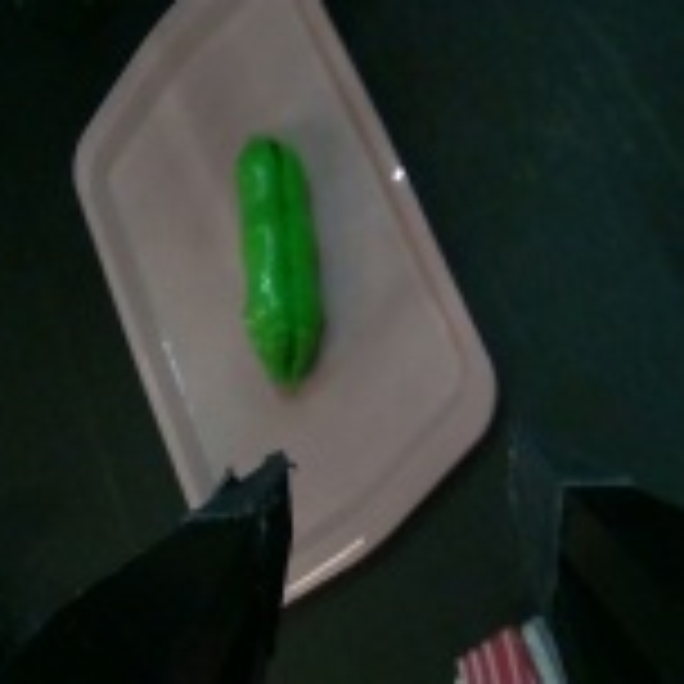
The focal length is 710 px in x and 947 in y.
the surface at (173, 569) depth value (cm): 9.8
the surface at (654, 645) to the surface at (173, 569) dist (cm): 6.4
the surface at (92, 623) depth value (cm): 8.5
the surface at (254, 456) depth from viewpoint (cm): 33.6
